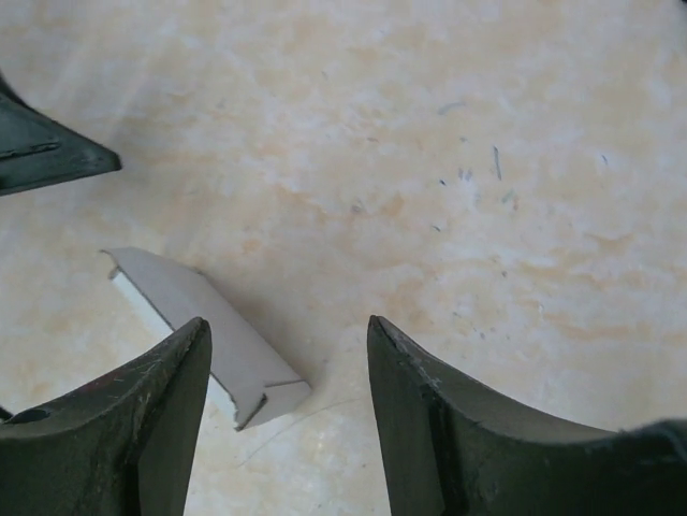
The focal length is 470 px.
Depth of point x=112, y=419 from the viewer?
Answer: approx. 6.8cm
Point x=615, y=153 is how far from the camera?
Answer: approx. 32.1cm
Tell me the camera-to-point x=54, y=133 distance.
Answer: approx. 27.9cm
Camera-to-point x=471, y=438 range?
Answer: approx. 6.5cm
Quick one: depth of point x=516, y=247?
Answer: approx. 31.9cm
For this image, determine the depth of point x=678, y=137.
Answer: approx. 31.6cm
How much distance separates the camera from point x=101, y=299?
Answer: approx. 36.8cm
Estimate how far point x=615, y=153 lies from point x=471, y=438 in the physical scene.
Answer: approx. 31.7cm
